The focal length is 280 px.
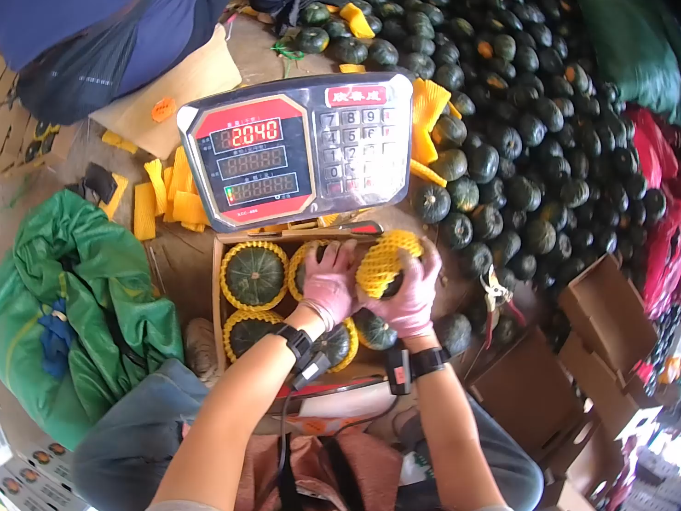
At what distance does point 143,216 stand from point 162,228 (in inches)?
2.25

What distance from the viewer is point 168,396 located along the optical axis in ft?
1.23

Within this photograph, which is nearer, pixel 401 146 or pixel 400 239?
pixel 401 146

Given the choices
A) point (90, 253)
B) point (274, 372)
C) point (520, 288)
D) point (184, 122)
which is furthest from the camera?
point (520, 288)

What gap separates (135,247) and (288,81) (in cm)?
53.0

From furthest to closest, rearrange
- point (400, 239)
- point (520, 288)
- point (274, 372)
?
point (520, 288)
point (400, 239)
point (274, 372)

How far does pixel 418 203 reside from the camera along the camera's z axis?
622 mm

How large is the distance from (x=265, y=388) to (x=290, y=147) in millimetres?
279

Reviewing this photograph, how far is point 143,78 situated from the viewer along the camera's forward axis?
0.32 meters

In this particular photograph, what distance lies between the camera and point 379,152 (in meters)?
0.29

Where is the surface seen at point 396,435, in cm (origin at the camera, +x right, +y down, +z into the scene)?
(13.4, 40.2, 53.5)

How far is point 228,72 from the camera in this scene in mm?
563

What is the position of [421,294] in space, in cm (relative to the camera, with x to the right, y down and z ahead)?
(11.4, 5.4, 38.5)

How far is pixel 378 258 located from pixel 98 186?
2.364 ft

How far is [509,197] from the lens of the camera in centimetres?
67.4

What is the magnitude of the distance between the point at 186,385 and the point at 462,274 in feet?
2.23

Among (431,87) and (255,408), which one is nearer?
(255,408)

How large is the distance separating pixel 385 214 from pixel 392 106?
1.368 feet

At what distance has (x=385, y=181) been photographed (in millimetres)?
317

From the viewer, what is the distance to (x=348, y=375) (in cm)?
47.0

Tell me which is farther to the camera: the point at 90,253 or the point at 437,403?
the point at 90,253

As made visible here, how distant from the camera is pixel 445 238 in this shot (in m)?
0.66

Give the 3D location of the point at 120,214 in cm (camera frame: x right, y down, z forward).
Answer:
(-56.6, -11.2, 56.0)
